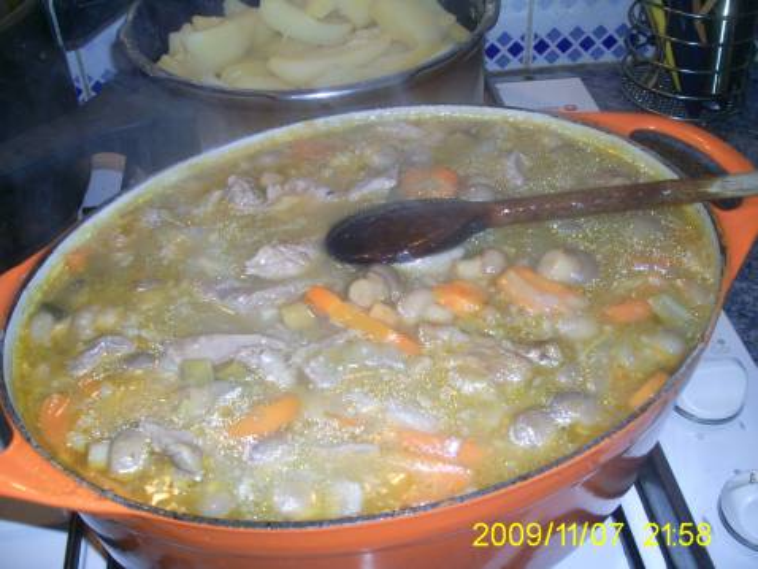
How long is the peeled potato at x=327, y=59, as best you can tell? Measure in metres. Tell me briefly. Somewhere around 0.074 m.
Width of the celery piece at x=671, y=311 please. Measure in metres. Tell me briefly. About 0.011 m across.
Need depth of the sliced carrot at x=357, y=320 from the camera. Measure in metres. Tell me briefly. I'd estimate 0.511 m.
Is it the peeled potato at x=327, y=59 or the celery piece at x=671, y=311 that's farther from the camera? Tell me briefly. The peeled potato lies farther out.
